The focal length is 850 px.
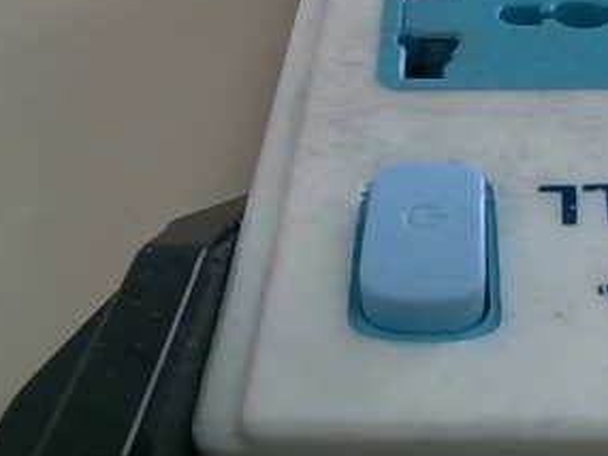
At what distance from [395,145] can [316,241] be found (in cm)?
1.4

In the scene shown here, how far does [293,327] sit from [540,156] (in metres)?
0.03

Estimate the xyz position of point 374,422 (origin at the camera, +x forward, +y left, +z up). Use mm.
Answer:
(63, -5, -14)

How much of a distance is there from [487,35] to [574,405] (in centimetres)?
5.0

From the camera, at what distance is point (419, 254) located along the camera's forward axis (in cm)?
6.9

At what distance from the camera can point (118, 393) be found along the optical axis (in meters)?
0.07

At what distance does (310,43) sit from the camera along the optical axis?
101 mm

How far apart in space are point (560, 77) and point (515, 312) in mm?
33

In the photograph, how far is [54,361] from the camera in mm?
70

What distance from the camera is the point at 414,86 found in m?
0.09

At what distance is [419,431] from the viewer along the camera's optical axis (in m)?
0.06

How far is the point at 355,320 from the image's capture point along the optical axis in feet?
0.23

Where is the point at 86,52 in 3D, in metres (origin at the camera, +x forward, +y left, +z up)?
(0.162, 0.040, 0.033)

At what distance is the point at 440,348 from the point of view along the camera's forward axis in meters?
0.07

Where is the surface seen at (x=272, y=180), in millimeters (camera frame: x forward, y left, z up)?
(82, 3, 5)

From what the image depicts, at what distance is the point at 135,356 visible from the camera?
6.8 cm
